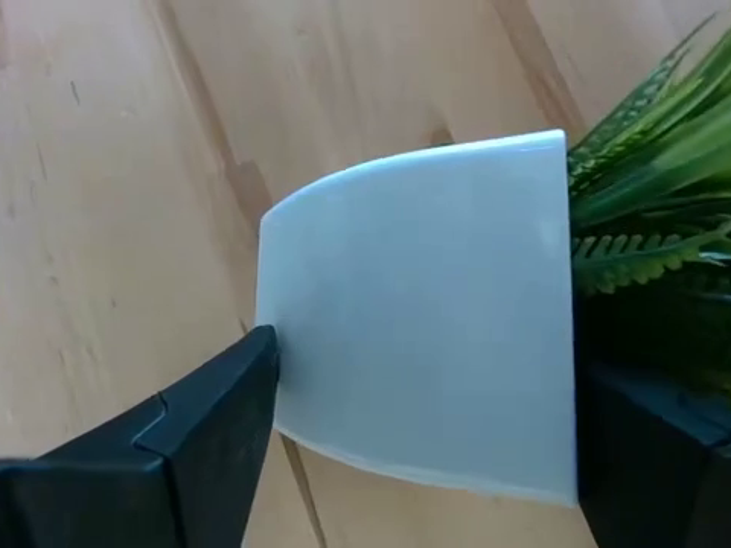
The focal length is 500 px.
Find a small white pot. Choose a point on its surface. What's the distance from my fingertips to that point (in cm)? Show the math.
Where the fingertips would meet: at (416, 355), depth ≈ 10.9 cm
Small white pot: at (414, 335), depth ≈ 8.1 cm
Forward = object depth − fingertip depth = 8.1 − 10.9 = -2.8 cm
Right of the fingertips ≈ -0.3 cm
Down from the fingertips ≈ -0.8 cm
Straight-line distance = √(forward² + right² + down²) = √((-2.8)² + (-0.3)² + (-0.8)²) = 2.9 cm
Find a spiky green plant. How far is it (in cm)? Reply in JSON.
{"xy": [707, 229], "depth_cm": 7.9}
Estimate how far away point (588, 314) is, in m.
0.09
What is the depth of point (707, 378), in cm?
8.1
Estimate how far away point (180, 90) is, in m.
0.14
